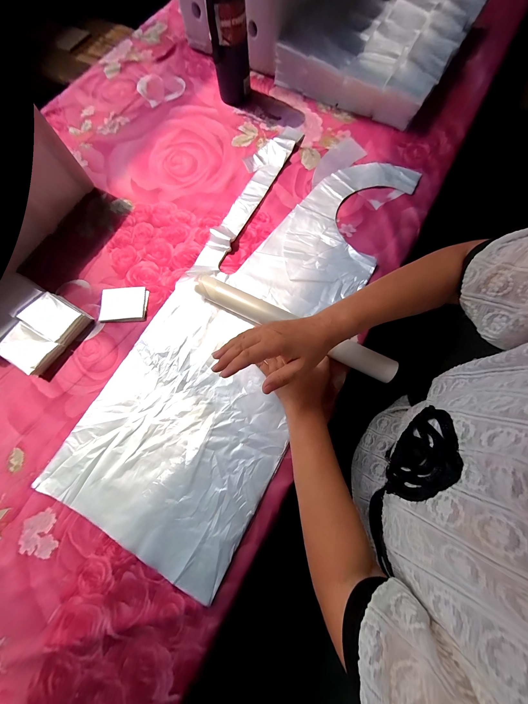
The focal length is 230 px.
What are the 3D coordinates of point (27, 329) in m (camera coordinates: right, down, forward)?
(-0.397, -0.038, 0.379)

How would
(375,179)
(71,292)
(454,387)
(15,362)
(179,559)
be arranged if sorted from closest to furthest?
(454,387)
(179,559)
(15,362)
(71,292)
(375,179)

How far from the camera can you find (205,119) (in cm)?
52.5

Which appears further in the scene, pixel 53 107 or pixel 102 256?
pixel 53 107

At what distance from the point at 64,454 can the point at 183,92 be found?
0.828 m

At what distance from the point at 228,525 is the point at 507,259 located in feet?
1.509

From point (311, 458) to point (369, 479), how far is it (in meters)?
0.142

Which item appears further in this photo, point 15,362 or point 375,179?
point 375,179

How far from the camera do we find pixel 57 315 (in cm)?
38.6

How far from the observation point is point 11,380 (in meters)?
0.382

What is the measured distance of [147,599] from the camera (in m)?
0.308

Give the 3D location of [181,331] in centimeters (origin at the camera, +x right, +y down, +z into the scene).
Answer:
(-14.6, -3.6, 40.3)

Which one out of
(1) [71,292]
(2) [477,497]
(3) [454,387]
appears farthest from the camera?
(1) [71,292]

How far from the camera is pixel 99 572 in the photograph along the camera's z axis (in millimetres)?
313

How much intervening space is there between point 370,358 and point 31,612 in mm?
581

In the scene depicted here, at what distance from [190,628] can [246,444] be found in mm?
241

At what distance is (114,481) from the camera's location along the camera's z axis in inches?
13.48

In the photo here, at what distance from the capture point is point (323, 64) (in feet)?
1.577

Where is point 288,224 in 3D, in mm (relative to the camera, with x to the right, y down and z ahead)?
(50, -257, 456)

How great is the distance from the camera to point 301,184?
483 millimetres

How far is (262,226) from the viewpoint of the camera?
462 millimetres

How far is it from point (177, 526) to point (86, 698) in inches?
7.90

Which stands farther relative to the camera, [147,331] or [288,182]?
[288,182]
